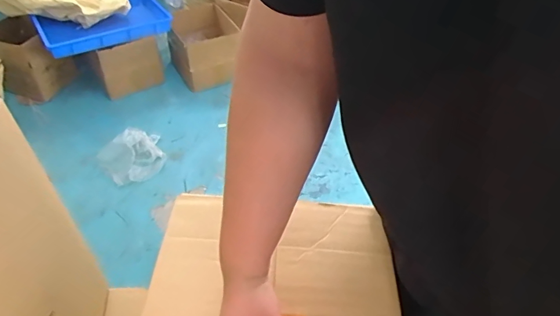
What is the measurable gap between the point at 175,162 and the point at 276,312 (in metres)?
1.420

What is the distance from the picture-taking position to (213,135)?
1.937 meters

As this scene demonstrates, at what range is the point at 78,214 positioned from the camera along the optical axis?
1631mm

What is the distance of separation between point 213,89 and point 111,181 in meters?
0.687

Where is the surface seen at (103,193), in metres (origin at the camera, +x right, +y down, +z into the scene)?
(-0.700, 0.141, 1.687)

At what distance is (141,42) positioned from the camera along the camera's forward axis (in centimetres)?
205.0

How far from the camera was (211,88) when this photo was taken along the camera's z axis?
83.78 inches

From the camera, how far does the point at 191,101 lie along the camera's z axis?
2068 mm

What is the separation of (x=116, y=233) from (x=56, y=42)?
2.976 feet

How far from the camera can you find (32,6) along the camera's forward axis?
1941 millimetres

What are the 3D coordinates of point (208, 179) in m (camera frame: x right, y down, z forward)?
(-0.302, 0.089, 1.793)

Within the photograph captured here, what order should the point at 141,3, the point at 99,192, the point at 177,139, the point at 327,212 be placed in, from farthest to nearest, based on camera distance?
the point at 141,3 → the point at 177,139 → the point at 99,192 → the point at 327,212

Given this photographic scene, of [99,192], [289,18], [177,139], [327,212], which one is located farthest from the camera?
[177,139]

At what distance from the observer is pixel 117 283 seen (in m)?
1.463

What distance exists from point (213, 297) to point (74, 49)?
169.4 centimetres

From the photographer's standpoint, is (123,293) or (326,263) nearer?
(326,263)

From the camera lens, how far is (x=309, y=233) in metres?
0.699

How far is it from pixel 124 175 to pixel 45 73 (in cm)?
79.6

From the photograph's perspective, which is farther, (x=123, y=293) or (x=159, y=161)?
(x=159, y=161)

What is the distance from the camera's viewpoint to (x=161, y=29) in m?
2.031

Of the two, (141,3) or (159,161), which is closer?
(159,161)

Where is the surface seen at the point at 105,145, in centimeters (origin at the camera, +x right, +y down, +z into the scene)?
(-74.3, -5.3, 181.3)

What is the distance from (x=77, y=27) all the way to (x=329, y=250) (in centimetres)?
179.6
